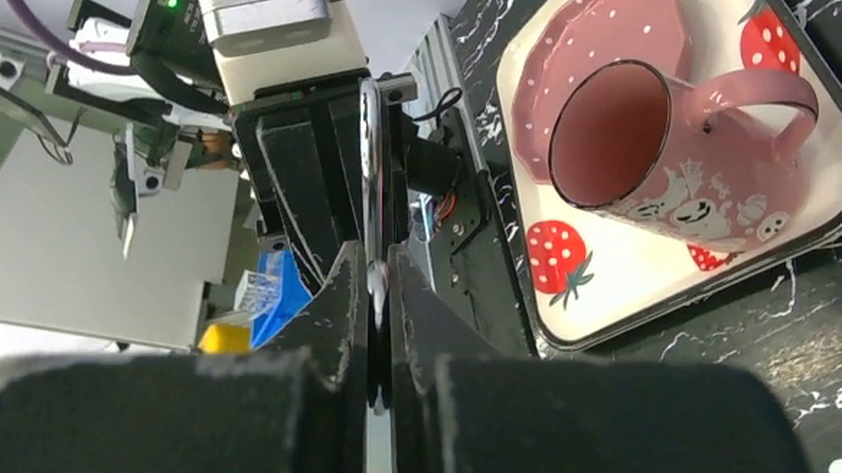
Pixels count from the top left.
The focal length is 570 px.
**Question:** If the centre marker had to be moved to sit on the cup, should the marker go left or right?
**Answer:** Right.

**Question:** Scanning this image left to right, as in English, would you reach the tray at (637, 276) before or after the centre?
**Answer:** After.

